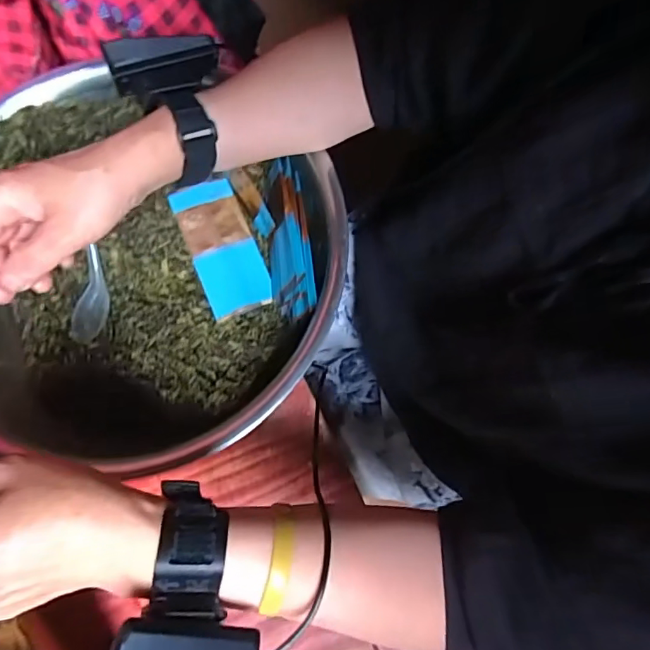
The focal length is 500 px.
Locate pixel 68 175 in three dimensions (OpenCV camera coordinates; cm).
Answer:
(-15.7, -9.2, 30.6)

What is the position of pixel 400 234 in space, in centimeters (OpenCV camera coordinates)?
(6.8, -8.2, 44.0)

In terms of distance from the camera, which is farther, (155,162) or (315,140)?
(315,140)

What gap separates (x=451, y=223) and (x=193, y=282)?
0.225 meters

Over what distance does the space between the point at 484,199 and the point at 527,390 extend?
0.125 metres

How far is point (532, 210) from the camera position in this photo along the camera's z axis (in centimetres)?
28.9

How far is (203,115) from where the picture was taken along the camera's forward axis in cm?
32.6

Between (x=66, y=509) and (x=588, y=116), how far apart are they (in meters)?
0.329

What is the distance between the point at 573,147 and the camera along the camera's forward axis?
249mm

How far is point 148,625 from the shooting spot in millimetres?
258

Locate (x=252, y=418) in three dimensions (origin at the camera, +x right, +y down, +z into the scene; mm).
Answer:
(-50, 64, 352)

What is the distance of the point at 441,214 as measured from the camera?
0.370 m

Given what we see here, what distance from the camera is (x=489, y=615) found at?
0.903 feet

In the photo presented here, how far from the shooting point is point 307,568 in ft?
0.969

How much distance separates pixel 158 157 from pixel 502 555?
316mm

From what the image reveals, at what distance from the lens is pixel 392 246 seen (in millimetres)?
459

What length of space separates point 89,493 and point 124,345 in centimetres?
17.7

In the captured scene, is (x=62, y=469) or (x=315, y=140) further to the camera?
(x=315, y=140)

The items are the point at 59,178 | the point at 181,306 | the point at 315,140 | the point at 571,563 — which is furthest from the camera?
the point at 181,306

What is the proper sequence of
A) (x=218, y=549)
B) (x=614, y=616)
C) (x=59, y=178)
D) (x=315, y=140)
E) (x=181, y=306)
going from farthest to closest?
(x=181, y=306) → (x=315, y=140) → (x=59, y=178) → (x=218, y=549) → (x=614, y=616)

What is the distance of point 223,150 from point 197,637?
293mm

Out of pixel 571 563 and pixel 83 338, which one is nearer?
pixel 571 563

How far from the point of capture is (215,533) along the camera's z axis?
28.0 cm
